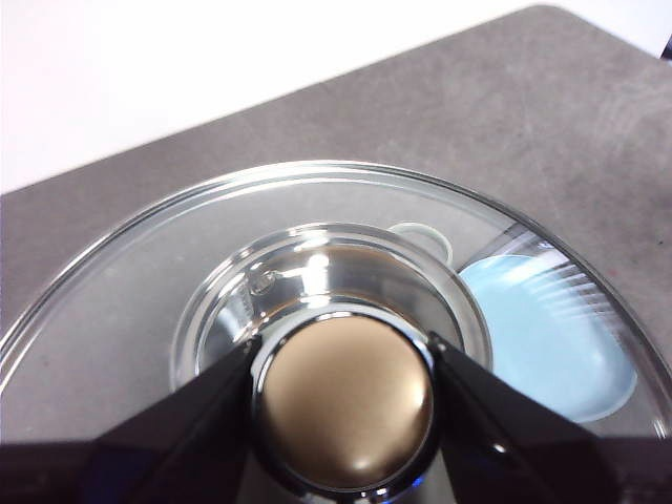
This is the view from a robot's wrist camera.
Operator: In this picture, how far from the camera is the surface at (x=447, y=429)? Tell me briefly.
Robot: The surface at (x=447, y=429) sits about 0.107 m away.
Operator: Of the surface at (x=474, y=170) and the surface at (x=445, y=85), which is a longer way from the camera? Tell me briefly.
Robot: It would be the surface at (x=445, y=85).
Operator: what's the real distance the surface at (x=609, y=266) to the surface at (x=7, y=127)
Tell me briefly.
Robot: 0.743 m or so.
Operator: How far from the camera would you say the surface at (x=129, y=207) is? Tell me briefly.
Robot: The depth is 0.629 m.
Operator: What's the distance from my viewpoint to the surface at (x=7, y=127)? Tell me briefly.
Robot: Roughly 0.585 m from the viewpoint.
